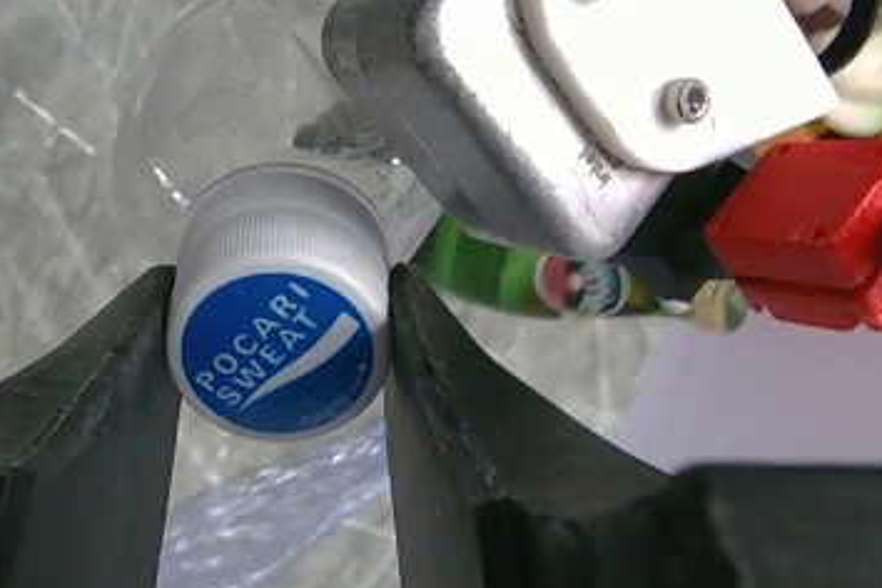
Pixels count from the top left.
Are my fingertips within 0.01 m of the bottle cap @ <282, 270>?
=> No
